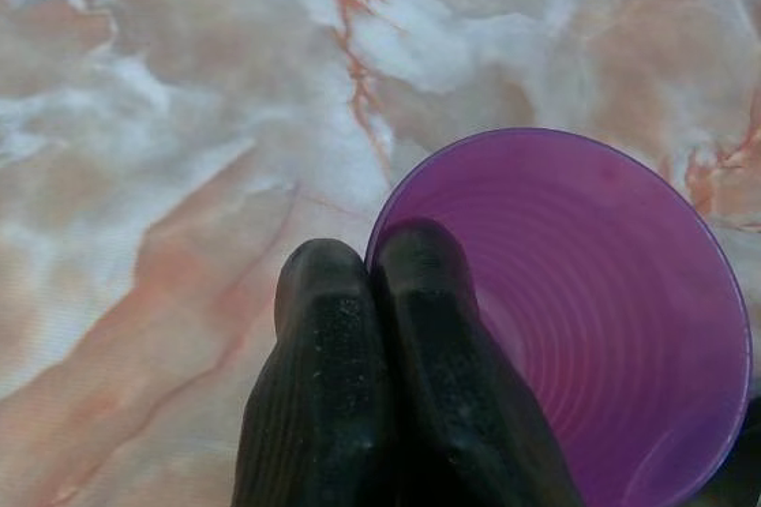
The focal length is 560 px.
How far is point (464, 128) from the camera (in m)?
0.230
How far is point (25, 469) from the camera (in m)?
0.159
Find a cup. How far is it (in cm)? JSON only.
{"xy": [598, 316], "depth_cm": 13.7}
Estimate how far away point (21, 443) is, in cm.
16.1
